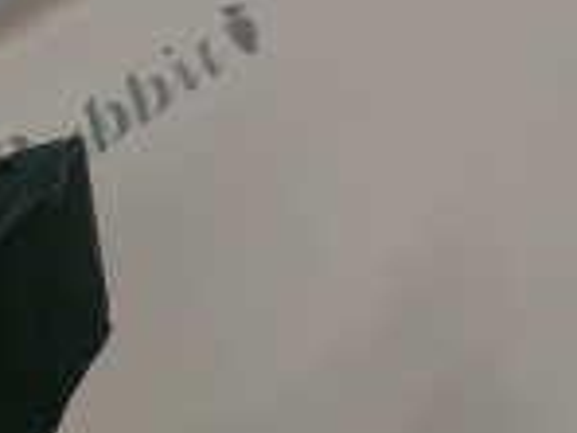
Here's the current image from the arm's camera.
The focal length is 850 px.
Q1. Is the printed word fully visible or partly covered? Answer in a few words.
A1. Partly covered

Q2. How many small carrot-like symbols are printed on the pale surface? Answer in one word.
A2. One

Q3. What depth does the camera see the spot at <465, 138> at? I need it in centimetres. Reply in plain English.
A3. Roughly 22 centimeters from the viewpoint.

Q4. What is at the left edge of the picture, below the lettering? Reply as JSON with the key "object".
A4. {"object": "a dark green, angular object"}

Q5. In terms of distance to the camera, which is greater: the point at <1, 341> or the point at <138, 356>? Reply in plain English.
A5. The point at <138, 356> is further.

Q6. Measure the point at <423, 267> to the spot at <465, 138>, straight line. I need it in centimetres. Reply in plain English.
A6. approx 4 centimeters

